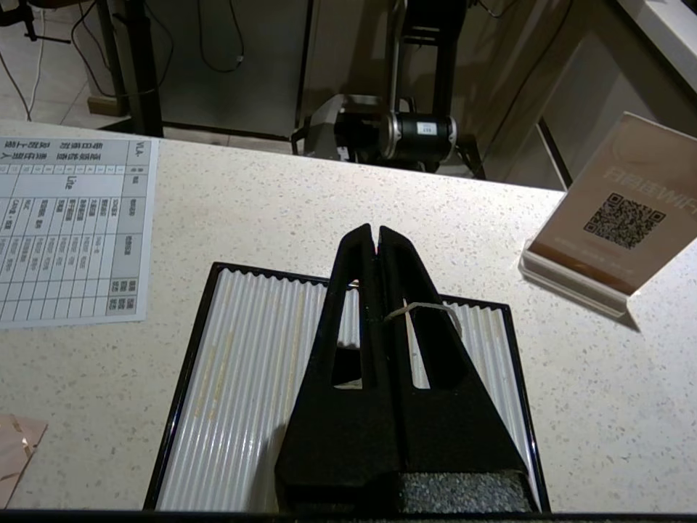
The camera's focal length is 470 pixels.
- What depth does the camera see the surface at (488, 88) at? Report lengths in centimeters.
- 173.8 cm or so.
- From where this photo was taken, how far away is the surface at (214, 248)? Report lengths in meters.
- About 0.393 m from the camera.
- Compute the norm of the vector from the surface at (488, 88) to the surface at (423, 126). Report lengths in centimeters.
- Approximately 68.5 cm.
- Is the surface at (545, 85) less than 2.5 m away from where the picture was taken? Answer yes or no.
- yes
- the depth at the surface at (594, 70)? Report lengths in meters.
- 1.151 m from the camera.
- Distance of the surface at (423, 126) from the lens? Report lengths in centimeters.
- I'd say 120.3 cm.
